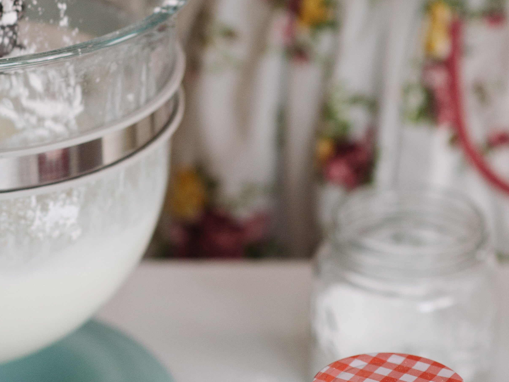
the glass jar at <408, 284> further than 0.51 metres from cam yes
pixel <437, 298> further than 0.5 metres from cam yes
pixel <449, 51> further than 0.6 metres from cam yes
pixel <359, 58> further than 1.3 metres from cam no
pixel <92, 252> further than 0.3 metres from cam yes
How far apart, point to point, are pixel <92, 252> and the glass jar at <408, 284> in metres? 0.196 metres
What's the as-the-crow-flies distance from pixel <359, 58> to pixel <449, 51> in metres? 0.065 metres
